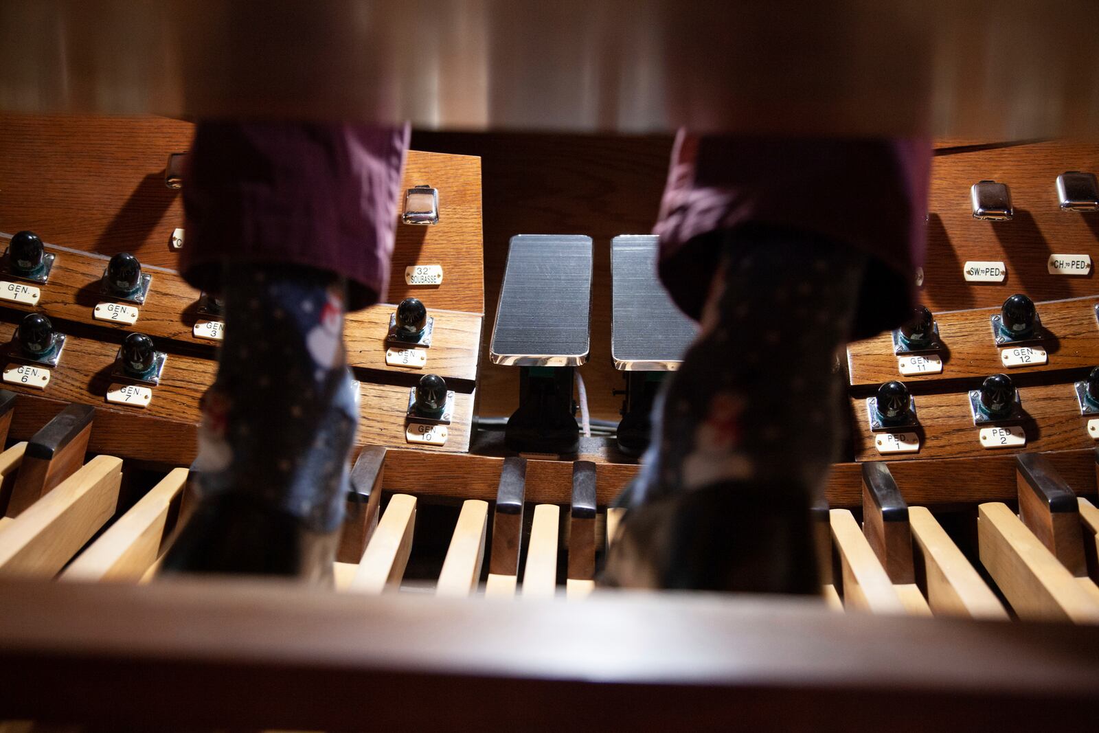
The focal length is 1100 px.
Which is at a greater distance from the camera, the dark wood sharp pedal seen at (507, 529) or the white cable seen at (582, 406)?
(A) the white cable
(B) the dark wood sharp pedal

A

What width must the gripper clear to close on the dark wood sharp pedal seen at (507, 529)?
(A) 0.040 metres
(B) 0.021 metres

B

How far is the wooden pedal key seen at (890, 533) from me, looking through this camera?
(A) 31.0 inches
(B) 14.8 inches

A

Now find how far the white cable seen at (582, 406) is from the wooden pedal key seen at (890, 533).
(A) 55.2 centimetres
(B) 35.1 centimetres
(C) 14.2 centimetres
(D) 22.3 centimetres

B

